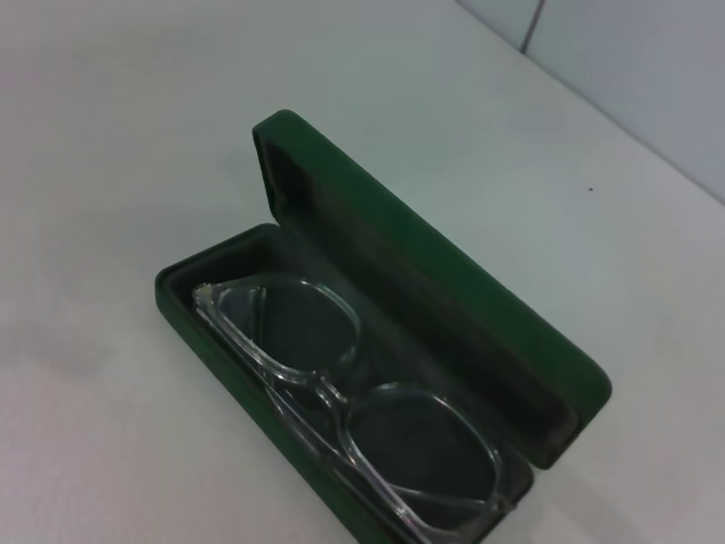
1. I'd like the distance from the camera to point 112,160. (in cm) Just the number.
34.5
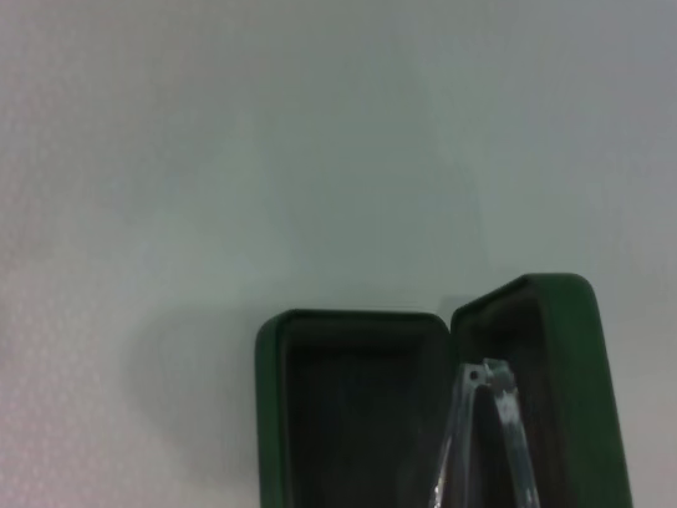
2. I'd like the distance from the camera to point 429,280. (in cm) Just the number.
27.1
